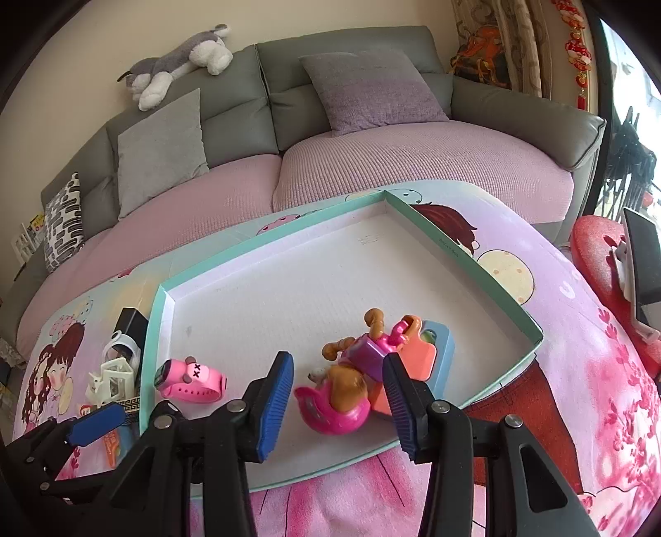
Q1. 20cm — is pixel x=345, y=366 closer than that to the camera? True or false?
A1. True.

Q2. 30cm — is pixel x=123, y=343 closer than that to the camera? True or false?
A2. True.

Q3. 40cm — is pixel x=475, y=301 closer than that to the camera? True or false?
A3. True.

